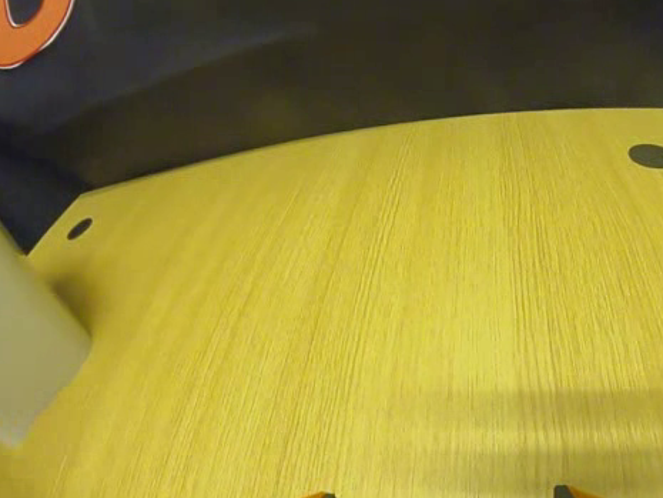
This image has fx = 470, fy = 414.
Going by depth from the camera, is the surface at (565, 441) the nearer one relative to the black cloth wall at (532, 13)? yes
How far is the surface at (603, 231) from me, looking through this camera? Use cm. ~33.8 centimeters
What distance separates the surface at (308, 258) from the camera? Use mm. ~430 millimeters
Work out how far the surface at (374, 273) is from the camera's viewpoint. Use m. ~0.386 meters
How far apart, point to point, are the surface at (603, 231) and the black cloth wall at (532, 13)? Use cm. ~31.1 centimeters
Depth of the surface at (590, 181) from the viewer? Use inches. ~15.5 inches
